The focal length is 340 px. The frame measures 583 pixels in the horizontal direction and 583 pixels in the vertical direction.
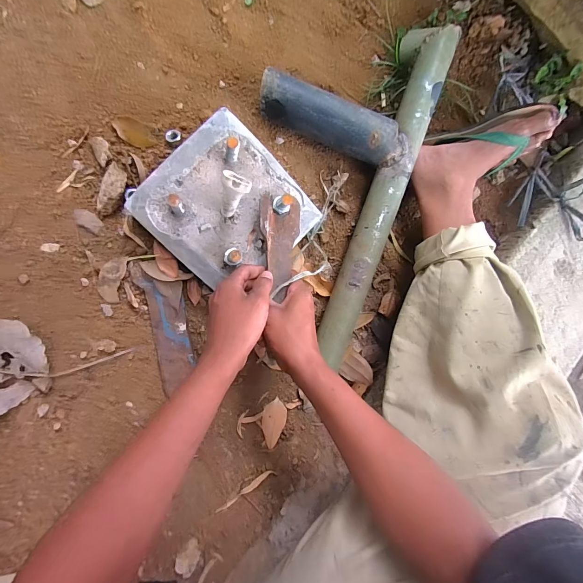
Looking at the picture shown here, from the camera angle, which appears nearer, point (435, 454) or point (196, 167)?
point (435, 454)

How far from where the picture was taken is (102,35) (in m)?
0.53

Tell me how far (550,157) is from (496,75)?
0.18 m

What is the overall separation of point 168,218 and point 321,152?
0.933 ft

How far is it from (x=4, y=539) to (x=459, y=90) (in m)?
0.98

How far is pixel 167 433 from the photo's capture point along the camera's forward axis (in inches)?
12.51

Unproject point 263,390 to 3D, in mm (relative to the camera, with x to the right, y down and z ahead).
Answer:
(-46, 167, 572)

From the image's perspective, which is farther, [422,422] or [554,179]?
[554,179]

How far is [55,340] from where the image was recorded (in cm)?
49.5

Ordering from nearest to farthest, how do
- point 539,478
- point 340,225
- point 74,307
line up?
point 539,478, point 74,307, point 340,225

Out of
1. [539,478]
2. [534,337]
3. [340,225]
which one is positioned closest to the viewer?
[539,478]

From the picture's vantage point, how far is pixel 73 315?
507 millimetres

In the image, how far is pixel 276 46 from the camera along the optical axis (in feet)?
1.90

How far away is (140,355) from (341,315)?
0.32 m

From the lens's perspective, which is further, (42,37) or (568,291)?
(568,291)

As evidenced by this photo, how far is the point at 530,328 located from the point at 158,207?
1.680 ft

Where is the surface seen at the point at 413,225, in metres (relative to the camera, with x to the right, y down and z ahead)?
(0.229, -0.125, 0.627)

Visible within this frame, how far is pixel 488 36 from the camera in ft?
1.94

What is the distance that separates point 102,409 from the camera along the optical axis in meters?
0.49

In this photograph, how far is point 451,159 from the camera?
553 millimetres

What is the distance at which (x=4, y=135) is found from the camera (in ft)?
1.67

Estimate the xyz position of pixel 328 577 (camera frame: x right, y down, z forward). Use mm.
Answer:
(39, 298, 354)

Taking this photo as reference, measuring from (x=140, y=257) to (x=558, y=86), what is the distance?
2.634 feet
